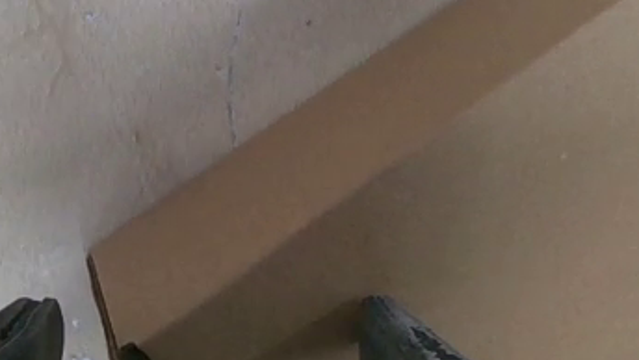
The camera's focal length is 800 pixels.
The spot at [67, 6] appears at a camera distance of 16.1 cm.
The distance between the camera and the spot at [441, 162] comes out to 14.7 cm.
Along the optical axis, the spot at [192, 188] is offset behind the spot at [437, 282] by 2.6 cm.
The spot at [387, 318] sits 13.0 cm from the camera.
The spot at [437, 282] and the spot at [387, 318] sit about 2.8 cm from each other.
